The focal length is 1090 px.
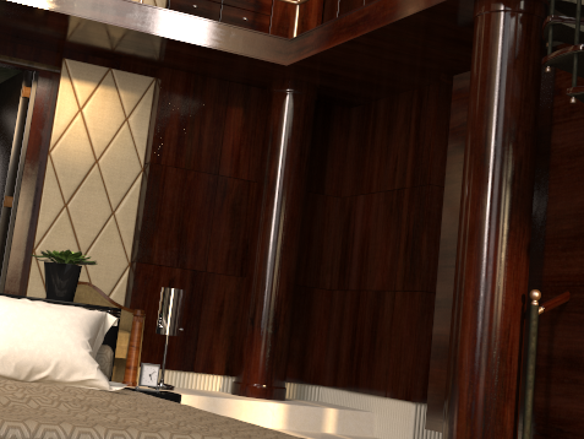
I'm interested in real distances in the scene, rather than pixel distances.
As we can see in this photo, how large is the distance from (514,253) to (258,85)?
2.76m

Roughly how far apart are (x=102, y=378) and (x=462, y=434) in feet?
5.67

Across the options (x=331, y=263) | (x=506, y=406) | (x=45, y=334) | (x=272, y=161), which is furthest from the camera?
(x=331, y=263)

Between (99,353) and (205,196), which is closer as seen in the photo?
(99,353)

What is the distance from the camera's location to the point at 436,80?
6319 millimetres

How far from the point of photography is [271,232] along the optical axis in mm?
6584

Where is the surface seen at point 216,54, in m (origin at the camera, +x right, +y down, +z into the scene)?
(-0.44, -0.96, 6.27)

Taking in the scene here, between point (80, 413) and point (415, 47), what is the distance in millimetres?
3657

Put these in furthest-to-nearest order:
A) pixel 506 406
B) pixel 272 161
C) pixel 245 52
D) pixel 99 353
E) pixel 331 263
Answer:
pixel 331 263 → pixel 272 161 → pixel 245 52 → pixel 506 406 → pixel 99 353

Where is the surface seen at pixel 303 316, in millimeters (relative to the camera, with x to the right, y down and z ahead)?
(68, 618, 7043)

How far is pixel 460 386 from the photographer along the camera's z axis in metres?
4.58

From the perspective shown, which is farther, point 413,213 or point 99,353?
point 413,213

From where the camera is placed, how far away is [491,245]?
181 inches

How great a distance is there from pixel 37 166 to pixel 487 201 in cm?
305

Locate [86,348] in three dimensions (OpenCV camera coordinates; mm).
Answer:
(-652, 407, 3467)

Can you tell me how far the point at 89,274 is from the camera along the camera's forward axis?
652 cm

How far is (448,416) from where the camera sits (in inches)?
182

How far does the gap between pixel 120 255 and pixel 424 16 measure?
2.52m

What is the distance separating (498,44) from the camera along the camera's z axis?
15.5 feet

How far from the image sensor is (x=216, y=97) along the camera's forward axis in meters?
6.85

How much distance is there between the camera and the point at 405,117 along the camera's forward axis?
6.61 metres

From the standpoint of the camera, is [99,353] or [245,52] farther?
[245,52]

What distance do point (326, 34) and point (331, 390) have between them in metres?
2.34
